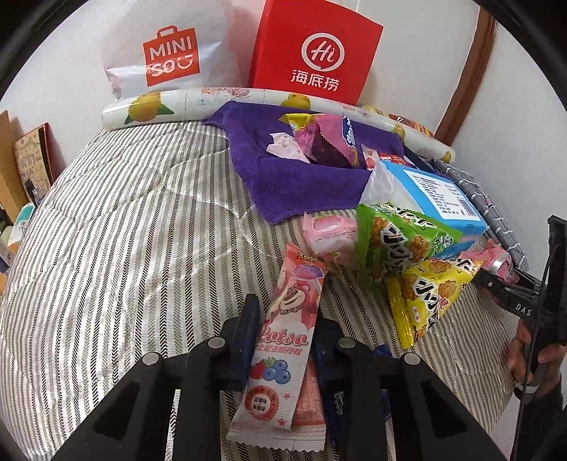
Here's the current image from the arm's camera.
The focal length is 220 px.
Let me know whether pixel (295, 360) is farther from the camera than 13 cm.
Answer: no
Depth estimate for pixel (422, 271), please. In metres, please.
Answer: about 0.129 m
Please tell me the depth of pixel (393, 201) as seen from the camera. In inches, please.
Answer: about 6.6 in
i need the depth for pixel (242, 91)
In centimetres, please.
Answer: about 27.4 cm
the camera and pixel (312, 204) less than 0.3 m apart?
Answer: yes
